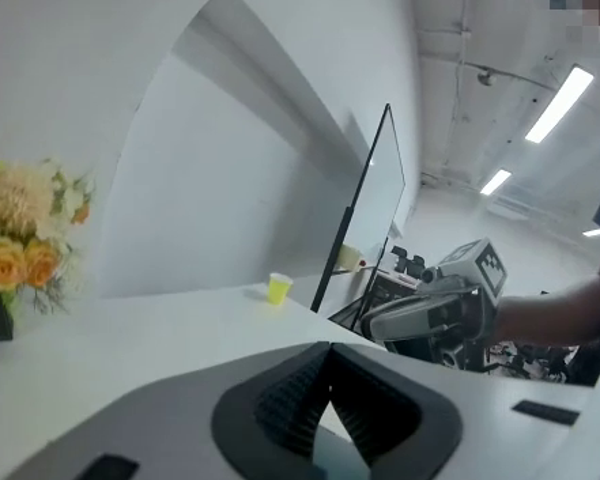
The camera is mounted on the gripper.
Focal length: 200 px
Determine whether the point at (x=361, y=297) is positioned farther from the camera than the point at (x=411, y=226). no
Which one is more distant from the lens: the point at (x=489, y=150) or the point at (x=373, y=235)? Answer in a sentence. That would be the point at (x=489, y=150).
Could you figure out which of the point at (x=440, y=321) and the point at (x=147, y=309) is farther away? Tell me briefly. Looks like the point at (x=147, y=309).
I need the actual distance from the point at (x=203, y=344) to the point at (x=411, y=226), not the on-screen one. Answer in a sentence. I get 5.15 m.
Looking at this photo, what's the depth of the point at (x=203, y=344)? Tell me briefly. Roughly 0.34 m from the viewpoint.
